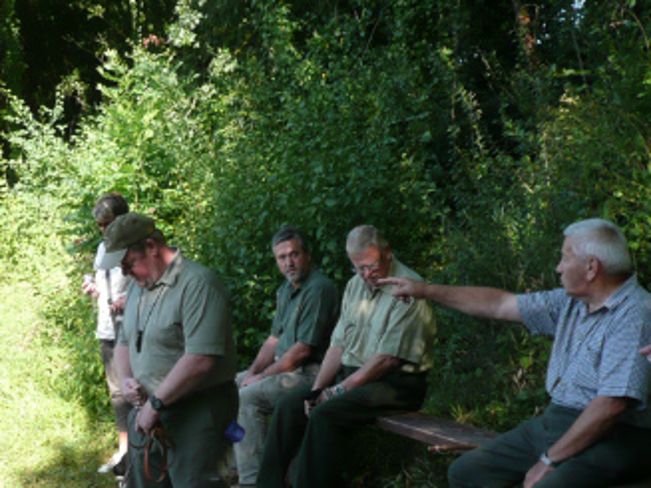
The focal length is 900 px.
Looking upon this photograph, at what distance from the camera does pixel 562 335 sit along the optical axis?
155 inches

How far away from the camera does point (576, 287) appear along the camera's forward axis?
3.78 meters

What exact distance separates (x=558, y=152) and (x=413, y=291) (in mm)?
2651

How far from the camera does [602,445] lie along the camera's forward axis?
362 cm

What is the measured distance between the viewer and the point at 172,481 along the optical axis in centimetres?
396

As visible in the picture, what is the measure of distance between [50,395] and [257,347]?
232cm

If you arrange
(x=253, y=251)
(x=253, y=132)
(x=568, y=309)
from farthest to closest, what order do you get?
(x=253, y=132)
(x=253, y=251)
(x=568, y=309)

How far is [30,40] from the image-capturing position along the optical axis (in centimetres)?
2438

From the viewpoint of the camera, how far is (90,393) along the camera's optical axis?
7.57 meters

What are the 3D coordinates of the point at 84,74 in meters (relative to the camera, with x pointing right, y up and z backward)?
(-6.51, 4.56, -24.26)

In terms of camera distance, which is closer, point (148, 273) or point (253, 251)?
point (148, 273)

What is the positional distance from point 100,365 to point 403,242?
278 centimetres

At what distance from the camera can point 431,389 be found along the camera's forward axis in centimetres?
592

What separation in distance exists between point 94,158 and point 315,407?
5.69 meters

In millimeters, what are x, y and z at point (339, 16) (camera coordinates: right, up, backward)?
(144, 2880, -11994)

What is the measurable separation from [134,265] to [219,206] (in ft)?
10.5

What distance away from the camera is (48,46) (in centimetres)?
2463

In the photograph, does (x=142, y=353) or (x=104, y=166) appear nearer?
(x=142, y=353)

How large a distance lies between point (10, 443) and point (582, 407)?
4.97 metres

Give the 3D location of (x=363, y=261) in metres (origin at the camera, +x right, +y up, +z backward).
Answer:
(0.20, -0.10, -4.94)

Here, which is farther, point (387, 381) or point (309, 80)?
point (309, 80)

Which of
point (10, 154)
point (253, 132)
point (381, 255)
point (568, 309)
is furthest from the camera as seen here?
point (10, 154)

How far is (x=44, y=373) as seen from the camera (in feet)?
27.4
